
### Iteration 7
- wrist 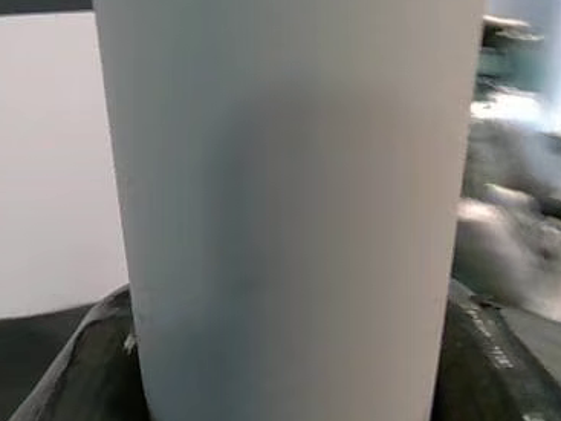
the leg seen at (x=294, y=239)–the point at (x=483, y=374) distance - 2.7cm
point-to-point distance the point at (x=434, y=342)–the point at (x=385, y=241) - 1.5cm
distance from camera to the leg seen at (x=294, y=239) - 5.6cm

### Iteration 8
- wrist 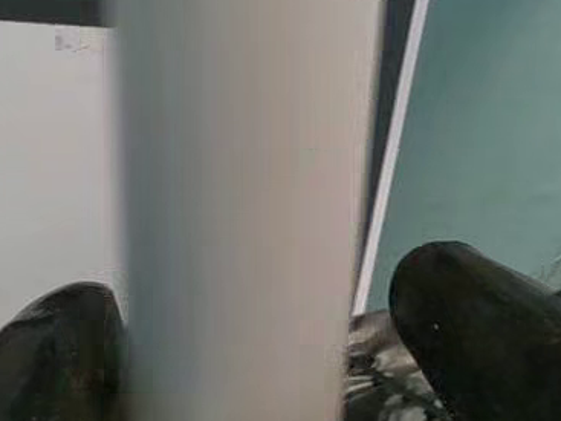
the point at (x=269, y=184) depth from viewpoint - 7.0cm
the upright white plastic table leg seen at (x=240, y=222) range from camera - 7.0cm
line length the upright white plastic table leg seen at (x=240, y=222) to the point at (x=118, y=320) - 3.5cm
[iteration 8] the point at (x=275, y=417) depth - 8.0cm
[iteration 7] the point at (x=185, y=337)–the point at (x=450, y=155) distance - 3.0cm
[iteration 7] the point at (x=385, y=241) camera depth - 5.8cm
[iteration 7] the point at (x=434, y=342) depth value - 6.6cm
